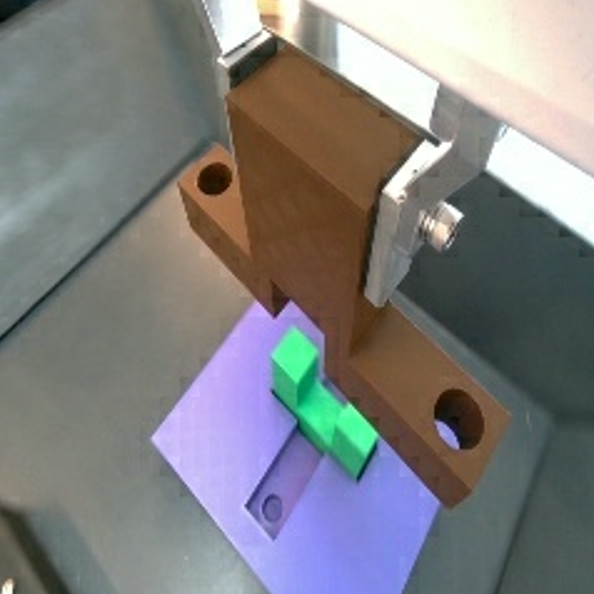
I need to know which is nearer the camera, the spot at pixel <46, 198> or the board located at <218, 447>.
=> The board located at <218, 447>.
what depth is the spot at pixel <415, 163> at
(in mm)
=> 110 millimetres.
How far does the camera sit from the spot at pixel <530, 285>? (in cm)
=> 38.4 centimetres.
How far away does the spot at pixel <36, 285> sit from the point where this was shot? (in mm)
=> 468 millimetres.
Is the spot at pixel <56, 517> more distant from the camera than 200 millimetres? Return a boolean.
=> True
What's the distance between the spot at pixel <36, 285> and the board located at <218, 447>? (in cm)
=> 29.4 centimetres.
